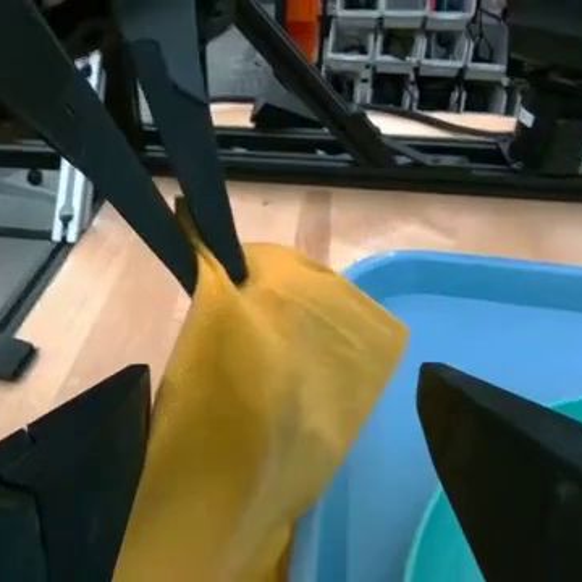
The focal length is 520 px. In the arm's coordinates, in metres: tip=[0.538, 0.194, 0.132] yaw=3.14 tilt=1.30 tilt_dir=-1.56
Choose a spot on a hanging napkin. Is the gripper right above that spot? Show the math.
Hanging napkin: pixel (262, 403)
Where the gripper would land: (280, 417)
Gap right in the picture ≈ -0.004 m
Gap up in the picture ≈ 0.002 m
Picture right, in the arm's axes = (cos(yaw), sin(yaw)) = (cos(3.14), sin(3.14)) = (-1.000, 0.002)
Picture up, in the arm's axes = (-sin(yaw), cos(yaw)) = (-0.002, -1.000)
Move = gap right × picture right + gap up × picture up = -0.004 × (-1.000, 0.002) + 0.002 × (-0.002, -1.000) = (0.004, -0.002) m
Goal = tip + move = (0.538, 0.194) + (0.004, -0.002) = (0.542, 0.192) m
Length of the move = √(0.004² + (-0.002)²) = 0.004 m
Lined up (within 0.02 m)? 0.004 < 0.02, so yes
